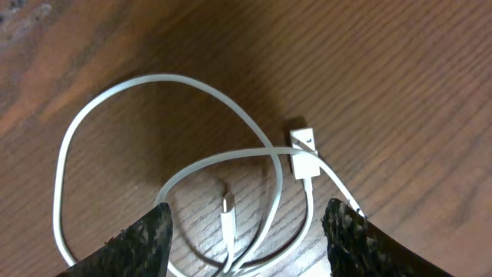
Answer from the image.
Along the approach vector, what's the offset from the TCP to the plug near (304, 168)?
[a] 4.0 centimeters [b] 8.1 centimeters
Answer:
a
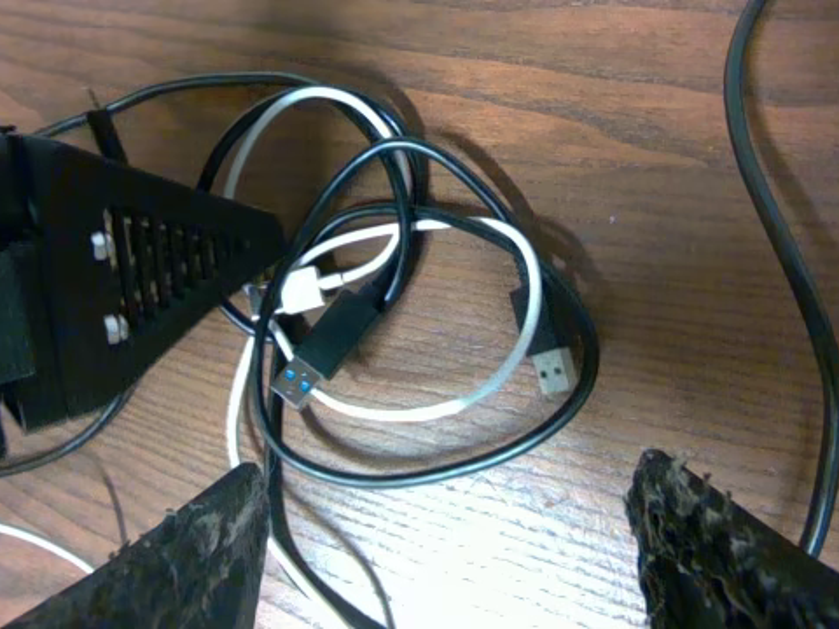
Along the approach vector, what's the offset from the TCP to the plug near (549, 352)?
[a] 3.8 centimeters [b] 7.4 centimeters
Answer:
b
